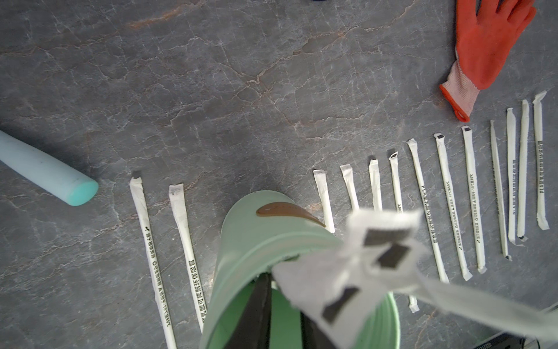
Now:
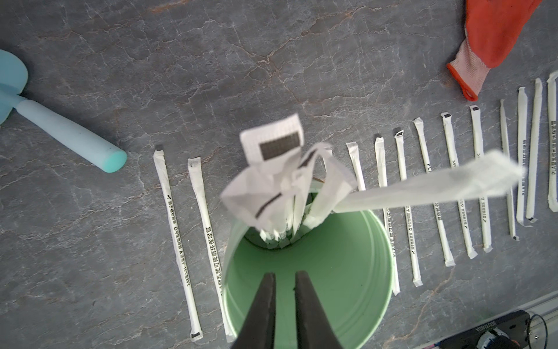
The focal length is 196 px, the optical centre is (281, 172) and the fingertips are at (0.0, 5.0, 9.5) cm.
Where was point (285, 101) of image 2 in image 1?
[276, 123]
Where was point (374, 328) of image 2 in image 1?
out of view
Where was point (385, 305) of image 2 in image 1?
out of view
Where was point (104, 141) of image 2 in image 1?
[71, 170]
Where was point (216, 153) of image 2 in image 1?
[200, 178]
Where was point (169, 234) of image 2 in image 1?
[147, 269]
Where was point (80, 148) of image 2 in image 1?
[41, 180]
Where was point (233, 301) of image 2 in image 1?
out of view
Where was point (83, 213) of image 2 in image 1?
[46, 250]
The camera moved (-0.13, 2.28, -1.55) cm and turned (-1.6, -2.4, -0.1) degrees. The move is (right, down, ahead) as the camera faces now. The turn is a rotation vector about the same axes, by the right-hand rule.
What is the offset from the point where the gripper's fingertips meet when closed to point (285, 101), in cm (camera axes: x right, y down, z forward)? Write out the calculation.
Match in image 1: (276, 123)
Lens distortion: small, but non-square pixels can throw off triangulation
Depth ~ 25.4 cm
Right of the camera ~ 0.5 cm
Down from the camera ~ -8.5 cm
From the fingertips = (right, down, depth) - fingertips = (0.5, -8.5, 25.4) - (0.0, 5.0, 9.5) = (0.5, -13.5, 15.9) cm
Would the fingertips close on that exact spot? no
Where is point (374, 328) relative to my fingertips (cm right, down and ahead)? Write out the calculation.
Match in image 1: out of view, so can't triangulate
Depth ~ 10.2 cm
Right of the camera ~ 4.8 cm
Down from the camera ~ 7.6 cm
From the fingertips = (right, down, depth) - fingertips = (4.8, 7.6, 10.2) - (0.0, 5.0, 9.5) = (4.8, 2.6, 0.7) cm
Would the fingertips close on that exact spot? no
